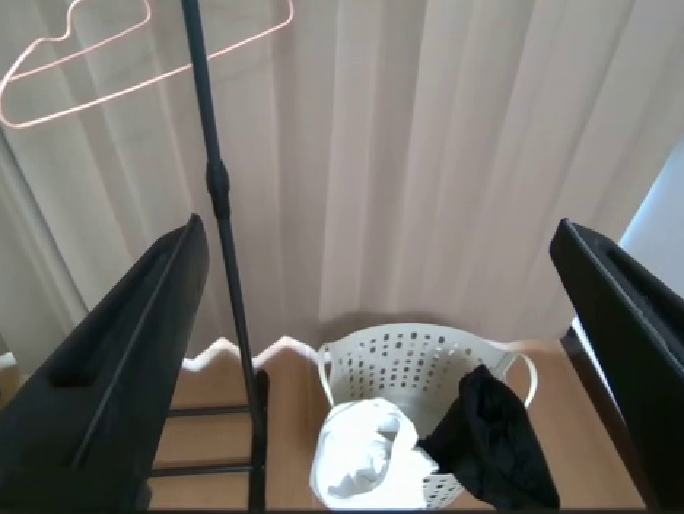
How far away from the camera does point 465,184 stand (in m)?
1.104

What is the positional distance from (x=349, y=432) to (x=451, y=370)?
1.342ft

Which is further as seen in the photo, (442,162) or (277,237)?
(277,237)

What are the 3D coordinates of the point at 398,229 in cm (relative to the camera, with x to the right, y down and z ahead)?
(14.1, -6.7, 117.8)

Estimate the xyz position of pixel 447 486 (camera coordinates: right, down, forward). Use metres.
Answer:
(0.213, 0.464, 0.957)

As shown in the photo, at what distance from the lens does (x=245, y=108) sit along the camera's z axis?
0.951 metres

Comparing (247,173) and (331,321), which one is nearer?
(247,173)

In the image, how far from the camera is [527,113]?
98.2 cm

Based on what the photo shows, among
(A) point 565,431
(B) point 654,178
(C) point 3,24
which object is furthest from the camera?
(A) point 565,431

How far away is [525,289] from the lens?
1381 mm

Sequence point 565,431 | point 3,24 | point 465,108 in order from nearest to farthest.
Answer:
point 3,24 < point 465,108 < point 565,431

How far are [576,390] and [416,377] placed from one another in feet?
1.721

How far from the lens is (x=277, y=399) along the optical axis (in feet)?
4.477

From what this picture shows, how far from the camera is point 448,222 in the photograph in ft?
3.874

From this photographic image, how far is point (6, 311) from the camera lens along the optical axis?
3.933 feet

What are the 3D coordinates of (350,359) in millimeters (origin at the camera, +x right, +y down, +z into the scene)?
(21, 247, 1150)

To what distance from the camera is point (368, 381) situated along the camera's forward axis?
1.251 meters

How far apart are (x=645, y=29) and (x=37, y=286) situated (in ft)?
4.815

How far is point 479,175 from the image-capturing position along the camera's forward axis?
3.562 ft

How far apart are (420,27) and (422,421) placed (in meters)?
0.971

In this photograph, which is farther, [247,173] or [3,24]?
[247,173]

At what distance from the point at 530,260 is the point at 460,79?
591mm

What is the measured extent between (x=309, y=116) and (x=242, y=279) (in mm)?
506
